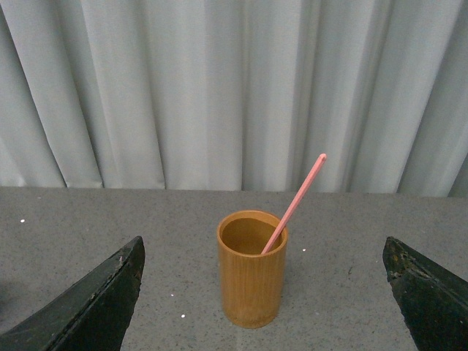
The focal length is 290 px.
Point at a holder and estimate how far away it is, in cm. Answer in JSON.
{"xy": [252, 268], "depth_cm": 31.5}
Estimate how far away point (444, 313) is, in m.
0.07
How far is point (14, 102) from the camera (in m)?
0.55
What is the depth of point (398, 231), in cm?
53.5
